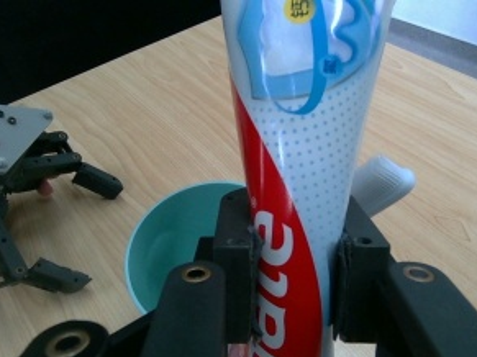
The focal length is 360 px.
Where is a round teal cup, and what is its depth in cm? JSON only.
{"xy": [181, 220], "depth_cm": 20.8}
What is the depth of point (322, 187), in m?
0.08
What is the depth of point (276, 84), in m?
0.07
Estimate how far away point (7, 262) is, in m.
0.23
